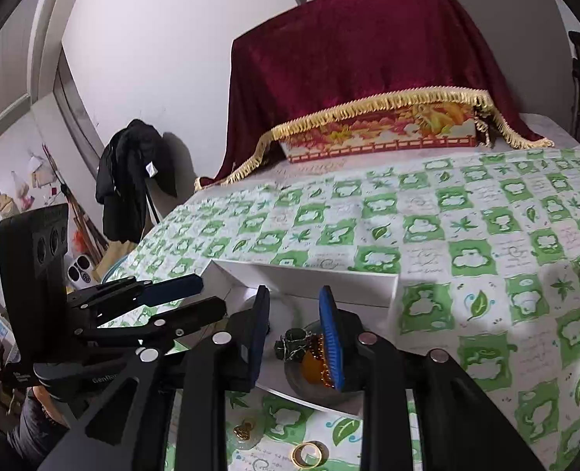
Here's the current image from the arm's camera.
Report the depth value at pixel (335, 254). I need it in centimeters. Looks like 23.5 cm.
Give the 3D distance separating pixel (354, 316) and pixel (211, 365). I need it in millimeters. That's roughly 61 mm.
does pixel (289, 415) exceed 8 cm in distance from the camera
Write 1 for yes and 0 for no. 1
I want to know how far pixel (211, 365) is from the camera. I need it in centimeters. Roughly 6.2 cm.
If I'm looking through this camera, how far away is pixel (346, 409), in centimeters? 12.7 cm.
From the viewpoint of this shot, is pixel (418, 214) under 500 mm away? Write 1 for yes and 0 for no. 1
